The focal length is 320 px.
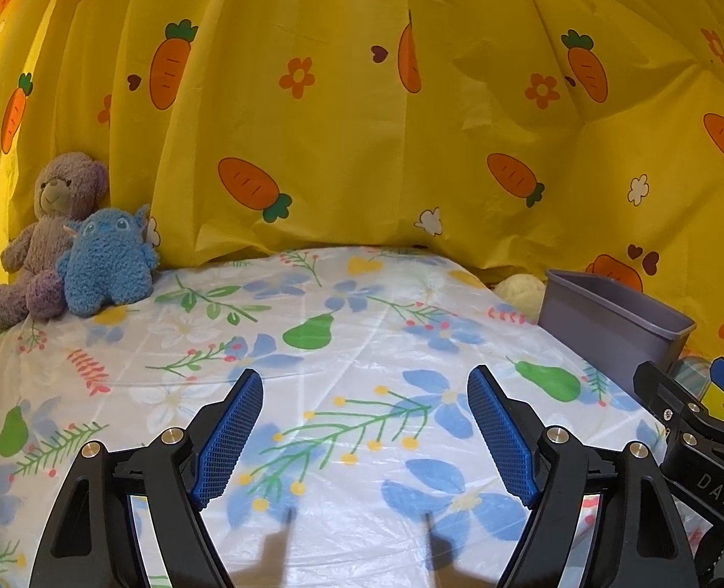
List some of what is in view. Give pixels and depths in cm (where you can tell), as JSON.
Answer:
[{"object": "purple teddy bear", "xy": [43, 237]}, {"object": "yellow carrot-print curtain", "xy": [370, 118], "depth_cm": 46.4}, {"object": "floral tablecloth", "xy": [318, 377], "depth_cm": 30.9}, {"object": "blue plush toy", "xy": [105, 263], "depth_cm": 38.1}]

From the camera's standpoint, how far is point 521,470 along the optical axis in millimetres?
66

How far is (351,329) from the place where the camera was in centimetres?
39.4

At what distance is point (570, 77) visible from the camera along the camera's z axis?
45.6cm

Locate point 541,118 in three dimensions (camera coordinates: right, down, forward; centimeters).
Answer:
(40.1, -39.3, 54.0)

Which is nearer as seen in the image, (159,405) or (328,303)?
(159,405)

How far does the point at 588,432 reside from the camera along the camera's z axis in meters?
0.224

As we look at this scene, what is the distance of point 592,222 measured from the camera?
0.572 meters

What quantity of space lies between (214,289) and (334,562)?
43.8 cm

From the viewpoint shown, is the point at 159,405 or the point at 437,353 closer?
the point at 159,405

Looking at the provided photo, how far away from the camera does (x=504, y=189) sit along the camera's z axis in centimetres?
63.3

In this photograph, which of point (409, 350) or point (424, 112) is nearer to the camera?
point (409, 350)

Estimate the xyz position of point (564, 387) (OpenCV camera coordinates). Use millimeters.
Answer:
(224, 105, 286)

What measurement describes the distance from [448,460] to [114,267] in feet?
1.728

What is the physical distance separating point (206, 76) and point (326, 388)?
1.603 feet

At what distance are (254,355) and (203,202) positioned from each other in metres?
0.329

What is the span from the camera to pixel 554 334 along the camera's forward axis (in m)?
0.387

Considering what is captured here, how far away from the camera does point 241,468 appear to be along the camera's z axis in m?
0.197
